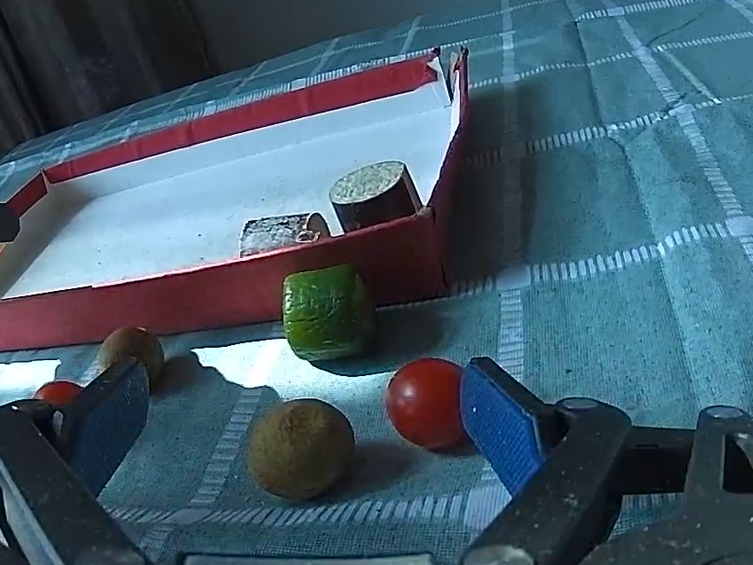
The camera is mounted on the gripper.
**Question:** Can you estimate how wide the brown longan @ [300, 447] actually is (cm)? A rough figure will do.
**Answer:** 3

**Question:** Compute the depth of the green cut fruit @ [327, 312] in camera coordinates. Answer in cm. A rough figure will do.
**Answer:** 21

**Question:** So how far away from us is the red cherry tomato @ [424, 403] in this picture (cm)? A rough figure will do.
**Answer:** 17

**Question:** Is the teal checked tablecloth @ [712, 170] nearer the camera than the brown longan @ [300, 447], or is it the reverse?
**Answer:** brown longan

